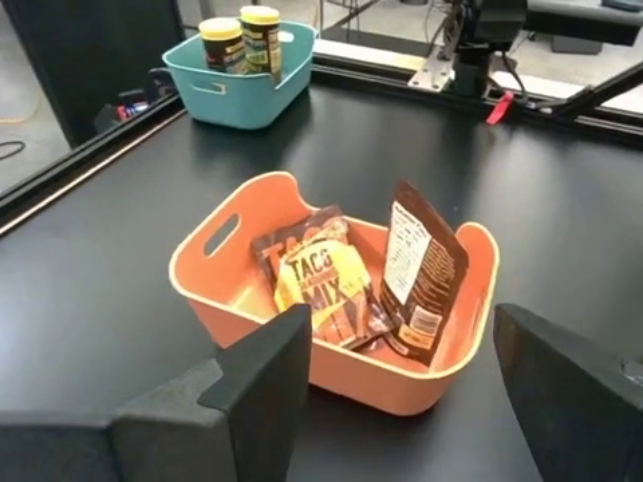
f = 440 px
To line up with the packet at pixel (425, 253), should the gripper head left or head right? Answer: right
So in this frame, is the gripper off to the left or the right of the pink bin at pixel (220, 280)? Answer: right
